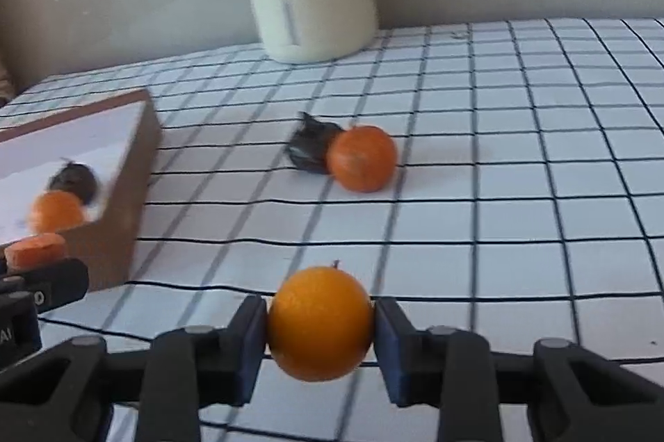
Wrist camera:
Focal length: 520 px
Operator: So the gripper opens to 3 cm. Is the small orange at <361, 157> too wide for it?
Robot: yes
Operator: In camera terms, the target is the dark fruit at <307, 148>: what left/right, up/down and forward/back move should the small orange at <361, 157> make to get there?
Robot: 3.3 cm left / 0.8 cm up / 3.7 cm forward
